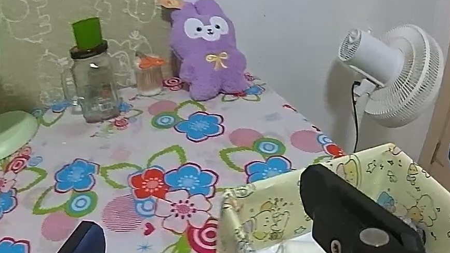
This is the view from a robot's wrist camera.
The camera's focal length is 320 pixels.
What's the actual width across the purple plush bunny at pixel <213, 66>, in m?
0.118 m
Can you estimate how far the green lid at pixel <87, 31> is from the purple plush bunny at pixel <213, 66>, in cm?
24.5 cm
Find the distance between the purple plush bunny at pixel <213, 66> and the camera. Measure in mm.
599 mm
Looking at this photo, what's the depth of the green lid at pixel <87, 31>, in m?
0.491 m
